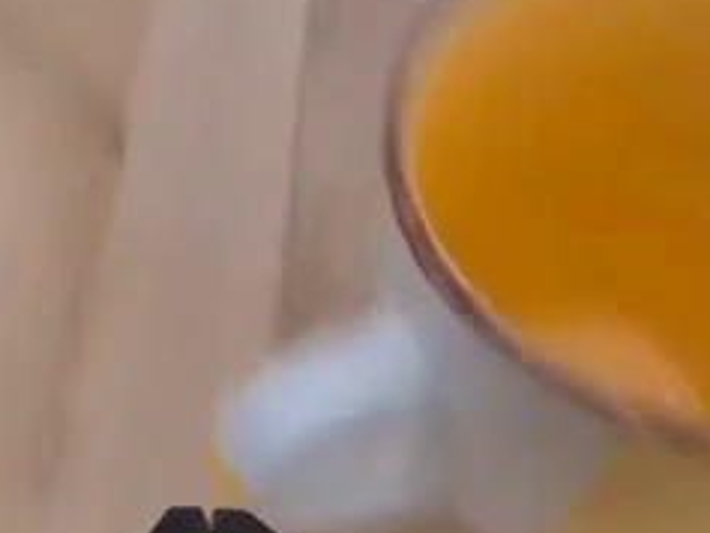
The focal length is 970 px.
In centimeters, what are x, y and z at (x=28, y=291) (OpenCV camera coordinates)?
(-8.3, 0.6, 24.0)

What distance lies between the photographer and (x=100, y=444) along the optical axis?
0.218m

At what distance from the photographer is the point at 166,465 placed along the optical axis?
21.5 cm

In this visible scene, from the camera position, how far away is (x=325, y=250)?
0.814 ft

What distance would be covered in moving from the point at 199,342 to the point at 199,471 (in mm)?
33

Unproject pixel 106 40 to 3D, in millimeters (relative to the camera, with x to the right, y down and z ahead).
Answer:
(-73, -67, 287)

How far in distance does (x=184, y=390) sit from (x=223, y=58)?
0.343 ft

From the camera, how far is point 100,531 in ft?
0.676

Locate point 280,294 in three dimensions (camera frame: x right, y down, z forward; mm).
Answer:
(-19, 7, 241)

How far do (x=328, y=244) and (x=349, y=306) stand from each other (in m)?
0.019

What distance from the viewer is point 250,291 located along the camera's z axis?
0.241 meters

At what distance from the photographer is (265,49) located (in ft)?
0.934

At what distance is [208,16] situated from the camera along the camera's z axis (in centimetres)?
29.2

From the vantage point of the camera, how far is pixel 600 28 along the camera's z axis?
151 millimetres

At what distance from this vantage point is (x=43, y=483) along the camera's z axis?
0.212 metres
